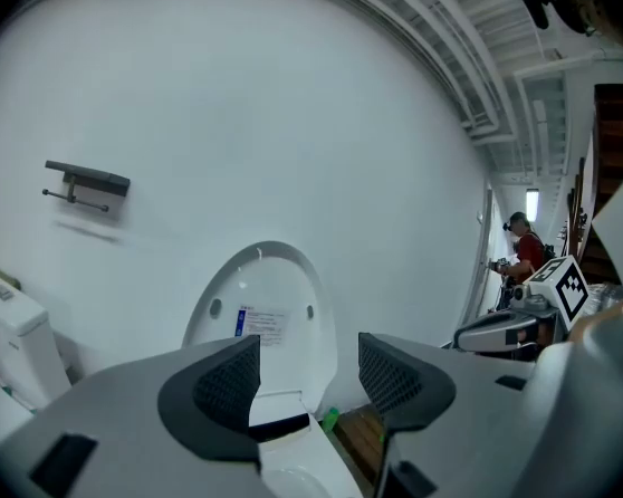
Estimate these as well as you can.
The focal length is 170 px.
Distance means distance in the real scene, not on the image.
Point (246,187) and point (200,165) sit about 5.8 inches from each other.
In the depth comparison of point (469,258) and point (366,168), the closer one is point (366,168).
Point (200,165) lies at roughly 15.7 inches from the camera.
